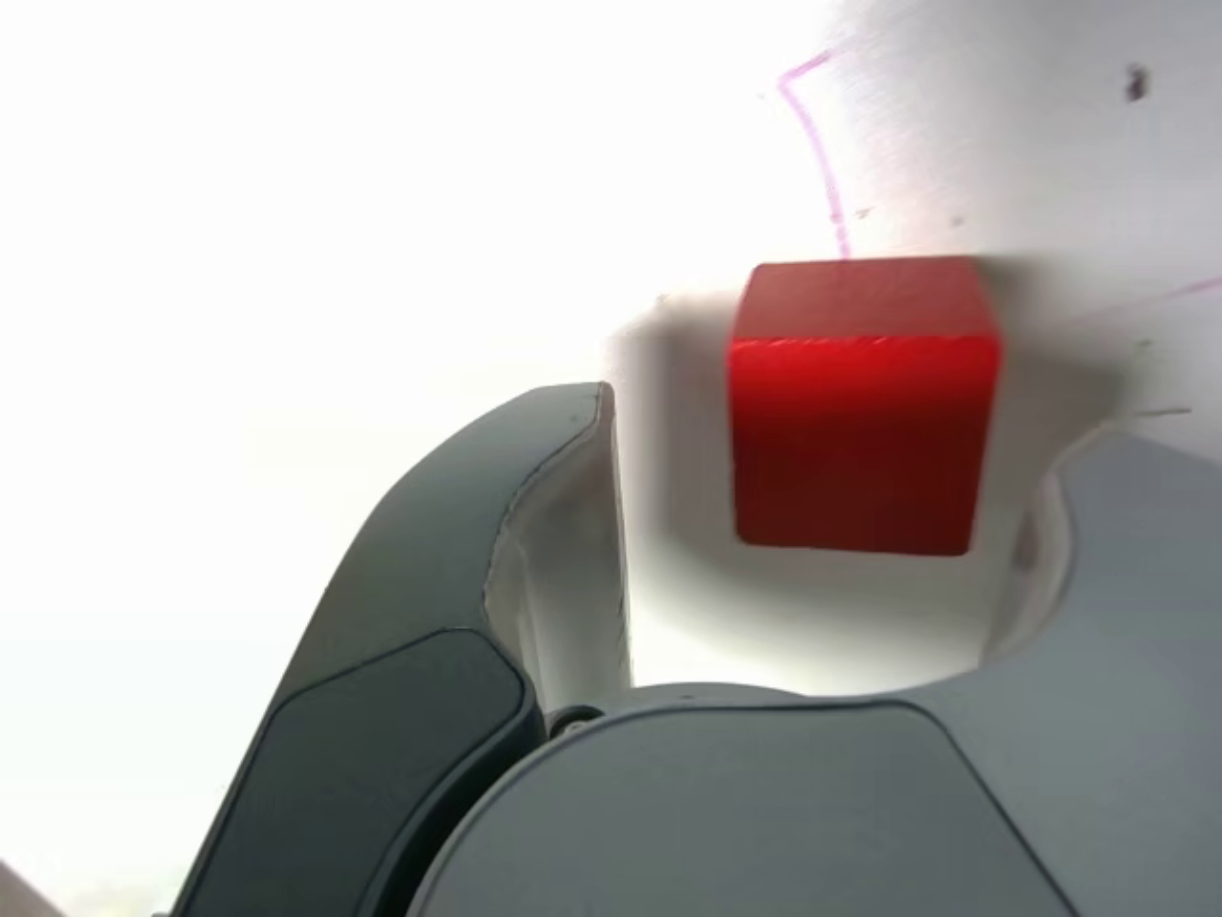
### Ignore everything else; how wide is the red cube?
around 3.8 centimetres

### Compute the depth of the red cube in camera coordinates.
around 11.0 centimetres

